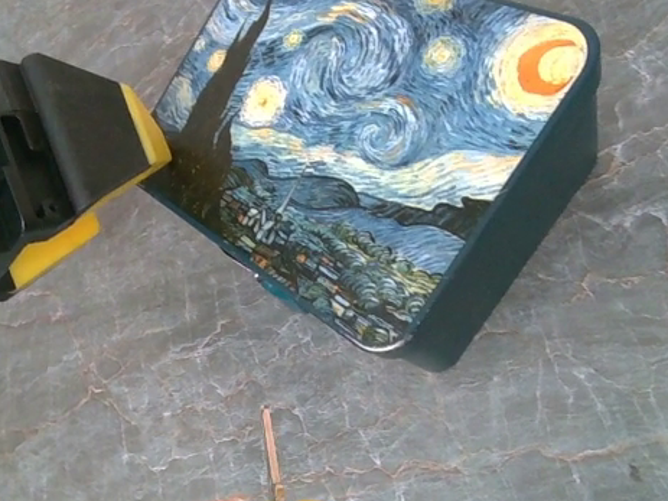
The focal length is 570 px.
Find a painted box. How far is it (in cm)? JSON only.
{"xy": [381, 165], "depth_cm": 20.6}
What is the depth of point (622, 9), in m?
0.25
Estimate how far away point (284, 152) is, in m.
0.23
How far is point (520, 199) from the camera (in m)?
0.20
